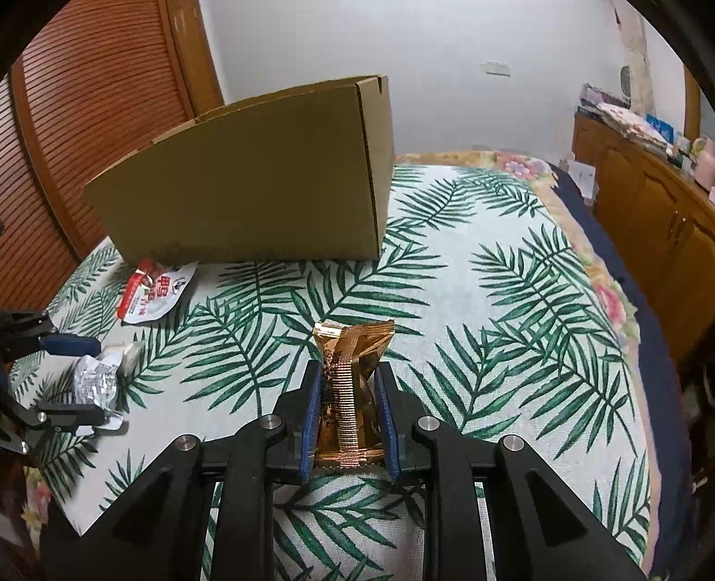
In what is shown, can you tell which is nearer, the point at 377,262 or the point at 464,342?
the point at 464,342

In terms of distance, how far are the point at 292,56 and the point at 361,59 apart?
47.1 centimetres

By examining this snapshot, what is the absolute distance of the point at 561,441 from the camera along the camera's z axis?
9.5cm

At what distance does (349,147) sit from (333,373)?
0.118 meters

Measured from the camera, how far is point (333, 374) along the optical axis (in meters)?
0.109

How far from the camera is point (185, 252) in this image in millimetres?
227

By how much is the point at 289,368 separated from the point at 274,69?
2.128 metres

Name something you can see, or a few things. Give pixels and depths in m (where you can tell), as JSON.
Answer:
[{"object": "slatted wooden door", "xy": [80, 106]}, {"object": "red pouch", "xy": [154, 291], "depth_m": 0.198}, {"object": "silver pouch", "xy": [96, 381]}, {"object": "gold snack packet", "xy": [350, 359], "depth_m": 0.111}, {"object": "box", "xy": [263, 189], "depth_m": 0.170}]

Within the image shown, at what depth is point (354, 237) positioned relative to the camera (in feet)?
0.628

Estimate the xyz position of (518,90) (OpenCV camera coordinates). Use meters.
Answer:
(1.057, -1.296, 1.262)

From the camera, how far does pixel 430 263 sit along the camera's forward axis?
0.196 meters

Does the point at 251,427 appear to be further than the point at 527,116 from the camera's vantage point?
No

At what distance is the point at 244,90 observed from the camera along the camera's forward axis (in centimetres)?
159.4

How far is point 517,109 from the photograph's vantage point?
1.361 meters

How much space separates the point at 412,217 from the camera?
24.3 centimetres

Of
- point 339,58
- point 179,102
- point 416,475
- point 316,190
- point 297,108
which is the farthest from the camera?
point 339,58

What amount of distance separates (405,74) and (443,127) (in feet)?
1.447

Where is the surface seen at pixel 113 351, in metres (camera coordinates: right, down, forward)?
(-0.180, 0.045, 0.147)
